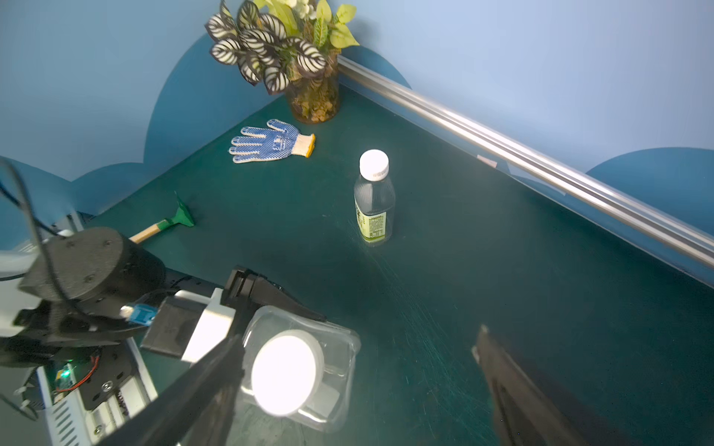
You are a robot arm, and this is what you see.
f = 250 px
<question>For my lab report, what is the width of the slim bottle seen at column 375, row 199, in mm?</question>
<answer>62 millimeters.</answer>
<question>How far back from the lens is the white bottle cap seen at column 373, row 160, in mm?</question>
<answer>346 millimeters.</answer>
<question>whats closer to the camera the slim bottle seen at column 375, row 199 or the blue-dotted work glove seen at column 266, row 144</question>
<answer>The slim bottle.</answer>
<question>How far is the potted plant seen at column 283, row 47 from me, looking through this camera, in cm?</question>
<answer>48 centimeters.</answer>
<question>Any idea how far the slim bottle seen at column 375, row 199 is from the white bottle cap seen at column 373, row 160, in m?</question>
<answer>0.06 meters.</answer>
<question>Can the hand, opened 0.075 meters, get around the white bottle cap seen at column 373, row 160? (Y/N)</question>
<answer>Y.</answer>
